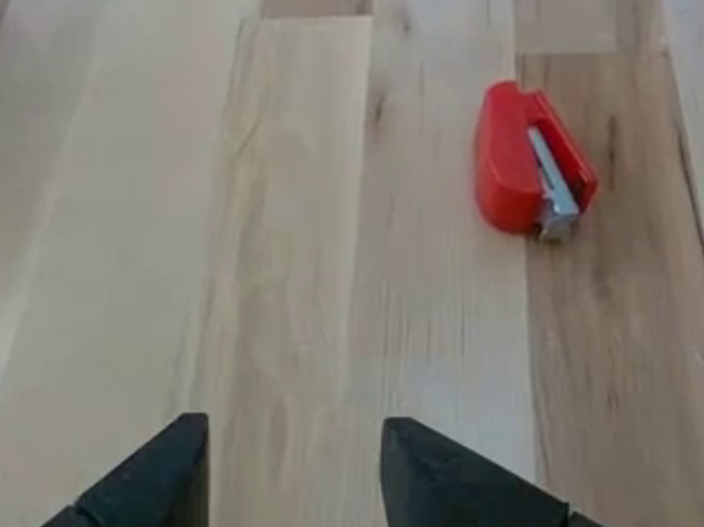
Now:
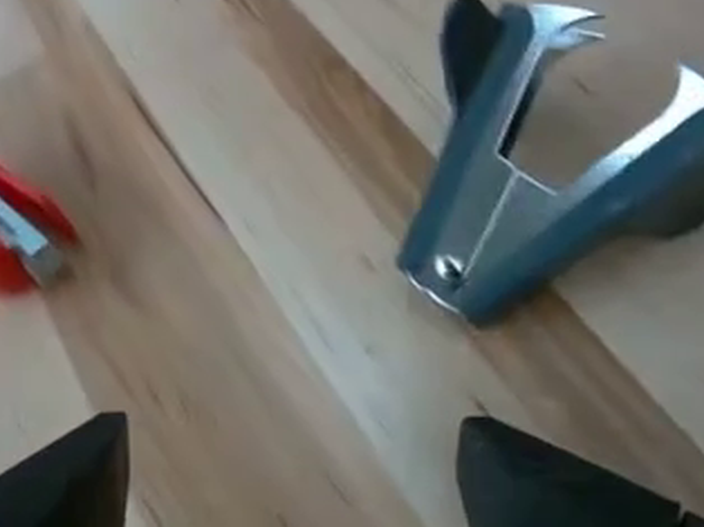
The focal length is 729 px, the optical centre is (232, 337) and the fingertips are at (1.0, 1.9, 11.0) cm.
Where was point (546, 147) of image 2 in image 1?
out of view
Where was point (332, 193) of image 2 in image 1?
out of view
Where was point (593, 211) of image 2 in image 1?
out of view
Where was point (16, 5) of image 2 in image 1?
[608, 2]
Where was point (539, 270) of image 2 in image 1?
out of view
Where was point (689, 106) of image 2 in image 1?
out of view
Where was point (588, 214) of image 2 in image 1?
out of view
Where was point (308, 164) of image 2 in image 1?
out of view
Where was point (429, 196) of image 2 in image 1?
out of view
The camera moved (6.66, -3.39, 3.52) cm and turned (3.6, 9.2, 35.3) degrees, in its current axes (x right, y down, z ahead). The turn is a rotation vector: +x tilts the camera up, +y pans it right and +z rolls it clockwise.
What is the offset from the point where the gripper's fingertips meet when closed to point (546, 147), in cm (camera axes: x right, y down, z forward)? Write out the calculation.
Same point in image 1: out of view, so can't triangulate
Estimated depth ~ 14.5 cm
Right of the camera = (x - centre x) * depth / focal length = (546 - 232) * 14.5 / 729 = 6.2 cm
Down from the camera = (y - centre y) * depth / focal length = (147 - 337) * 14.5 / 729 = -3.8 cm
Offset = (right, down, depth) - fingertips = (6.2, -3.8, 14.5) - (1.0, 1.9, 11.0) = (5.2, -5.7, 3.5) cm
Between the fingers? no
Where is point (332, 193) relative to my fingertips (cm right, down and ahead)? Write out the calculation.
Same point in image 1: out of view, so can't triangulate
Estimated depth ~ 15.4 cm
Right of the camera = (x - centre x) * depth / focal length = (332 - 232) * 15.4 / 729 = 2.1 cm
Down from the camera = (y - centre y) * depth / focal length = (193 - 337) * 15.4 / 729 = -3.0 cm
Offset = (right, down, depth) - fingertips = (2.1, -3.0, 15.4) - (1.0, 1.9, 11.0) = (1.1, -4.9, 4.4) cm
Between the fingers? no
